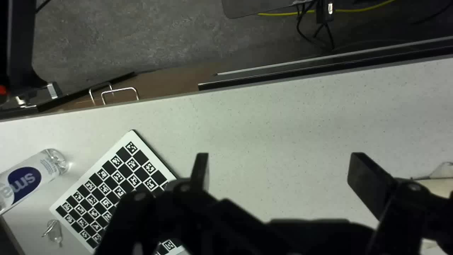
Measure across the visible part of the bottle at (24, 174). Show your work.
Physical span ≈ 7.0 cm
Endpoints: (17, 164), (35, 190)
Apparent span = sqrt((35 - 17)^2 + (190 - 164)^2) = 32 px
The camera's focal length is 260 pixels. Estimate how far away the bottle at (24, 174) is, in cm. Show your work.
Depth = focal length * physical span / apparent span = 260 * 7.0 / 32 = 56.9 cm
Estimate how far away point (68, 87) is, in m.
1.69
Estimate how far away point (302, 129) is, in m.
0.49
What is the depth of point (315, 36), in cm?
125.7
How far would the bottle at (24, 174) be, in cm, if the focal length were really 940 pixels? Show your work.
Depth = focal length * physical span / apparent span = 940 * 7.0 / 32 = 205.6 cm
